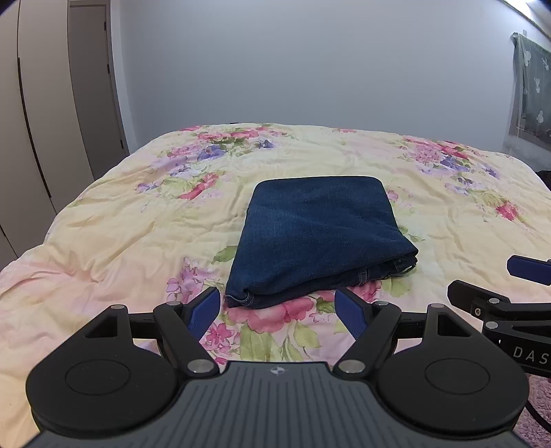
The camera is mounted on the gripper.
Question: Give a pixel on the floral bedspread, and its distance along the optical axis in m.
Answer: column 138, row 224, 0.46 m

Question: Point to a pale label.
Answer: not visible

